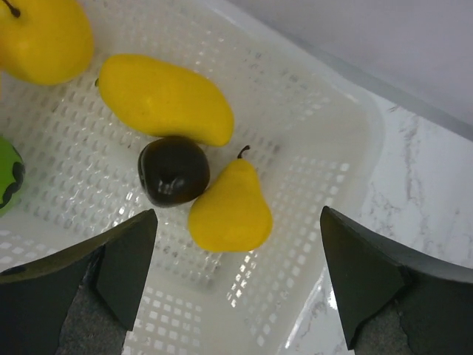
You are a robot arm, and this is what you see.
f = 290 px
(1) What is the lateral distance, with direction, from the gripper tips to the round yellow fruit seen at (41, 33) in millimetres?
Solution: Left by 138mm.
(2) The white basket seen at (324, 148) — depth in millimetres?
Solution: 269mm.
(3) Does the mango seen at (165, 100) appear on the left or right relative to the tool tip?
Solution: Left.
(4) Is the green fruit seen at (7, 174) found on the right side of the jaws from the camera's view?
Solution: No.
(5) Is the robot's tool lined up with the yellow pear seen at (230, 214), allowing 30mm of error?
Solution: No.
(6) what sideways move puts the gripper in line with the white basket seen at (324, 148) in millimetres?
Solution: Right by 80mm.
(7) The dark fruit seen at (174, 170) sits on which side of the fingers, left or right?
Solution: Left.
